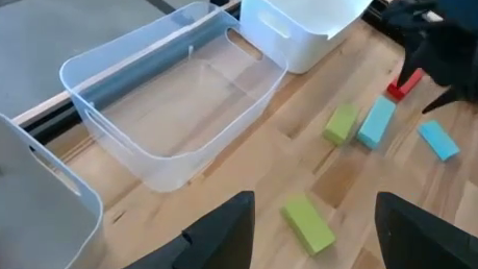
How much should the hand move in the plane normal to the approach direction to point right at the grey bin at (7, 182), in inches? left: 10.2, down: 2.8
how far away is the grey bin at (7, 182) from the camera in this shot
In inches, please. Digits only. 11.5
